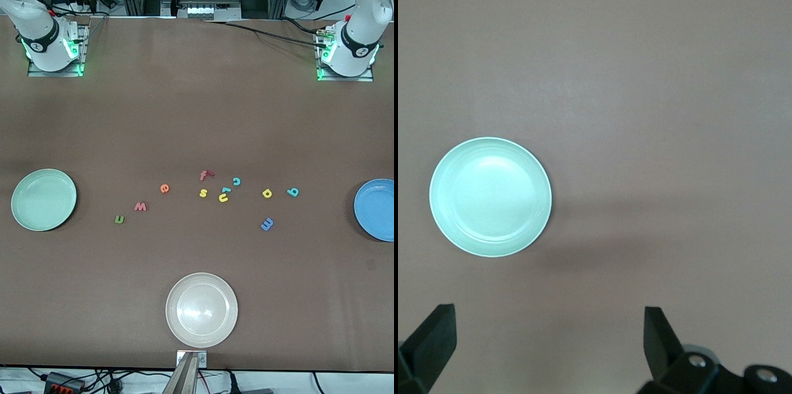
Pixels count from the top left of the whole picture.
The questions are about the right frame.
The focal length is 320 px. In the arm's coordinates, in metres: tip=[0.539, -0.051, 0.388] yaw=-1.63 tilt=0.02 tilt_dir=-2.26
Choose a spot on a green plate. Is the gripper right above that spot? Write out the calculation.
Green plate: pixel (491, 198)
Going straight down, the gripper lands at: (561, 202)
Gap right in the image ≈ -0.120 m
Gap up in the image ≈ 0.010 m
Image right, in the arm's axes = (cos(yaw), sin(yaw)) = (cos(-1.63), sin(-1.63)) = (-0.059, -0.998)
Image up, in the arm's axes = (-sin(yaw), cos(yaw)) = (0.998, -0.059)
Move = gap right × image right + gap up × image up = -0.120 × (-0.059, -0.998) + 0.010 × (0.998, -0.059) = (0.017, 0.119) m
Goal = tip + move = (0.539, -0.051) + (0.017, 0.119) = (0.556, 0.068) m
Length of the move = √(0.017² + 0.119²) = 0.120 m
Lined up (within 0.02 m)? 0.120 ≥ 0.02, so no
